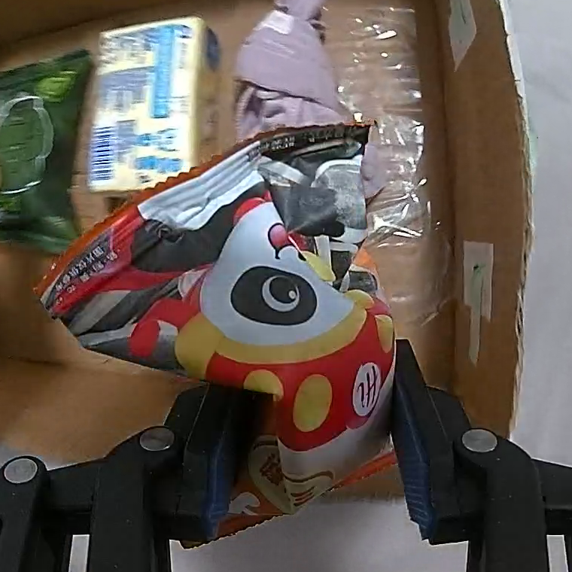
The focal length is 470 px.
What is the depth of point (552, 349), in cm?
22.2
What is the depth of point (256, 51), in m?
0.200
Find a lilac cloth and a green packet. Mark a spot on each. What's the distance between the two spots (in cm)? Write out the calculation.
Lilac cloth: pixel (284, 68), depth ≈ 19.8 cm
Green packet: pixel (38, 99), depth ≈ 22.6 cm
Gap across the image ≈ 14.7 cm
Depth gap = 22.6 - 19.8 = 2.8 cm
Distance = sqrt(gap across the image^2 + depth gap^2) = sqrt(14.7^2 + 2.8^2) = 15.0 cm
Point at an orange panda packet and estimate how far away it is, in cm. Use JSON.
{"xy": [234, 272], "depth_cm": 8.4}
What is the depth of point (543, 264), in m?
0.226
